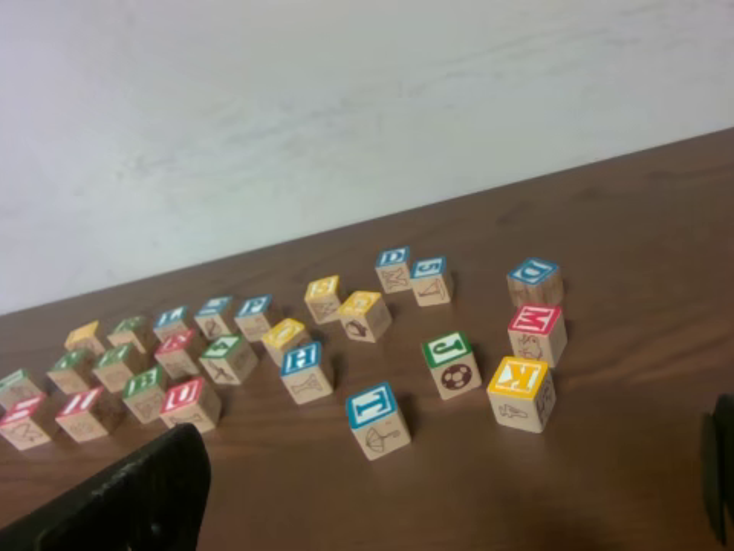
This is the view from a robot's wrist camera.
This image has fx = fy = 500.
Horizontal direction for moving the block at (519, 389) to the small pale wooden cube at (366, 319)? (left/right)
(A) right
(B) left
(B) left
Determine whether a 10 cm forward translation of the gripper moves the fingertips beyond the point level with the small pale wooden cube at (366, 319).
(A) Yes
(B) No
(B) No
